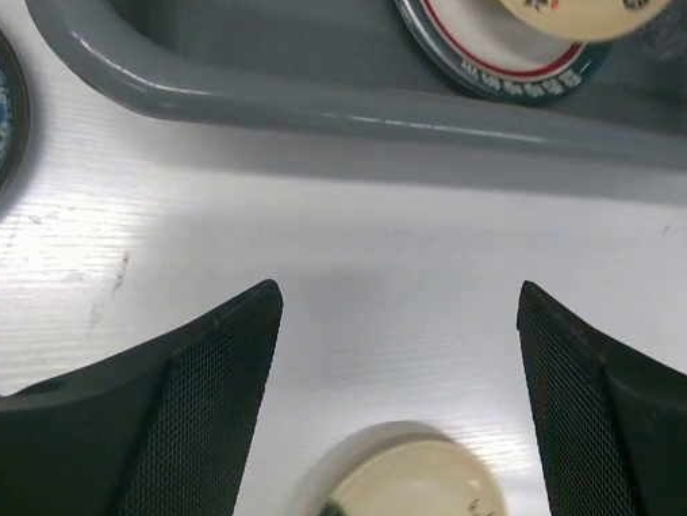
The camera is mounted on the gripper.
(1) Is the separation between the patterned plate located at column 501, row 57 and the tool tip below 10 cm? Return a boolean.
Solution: false
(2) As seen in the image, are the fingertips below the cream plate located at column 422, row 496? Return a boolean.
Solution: false
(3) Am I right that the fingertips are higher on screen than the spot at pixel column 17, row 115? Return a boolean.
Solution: false
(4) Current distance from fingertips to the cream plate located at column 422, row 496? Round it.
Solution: 27 cm
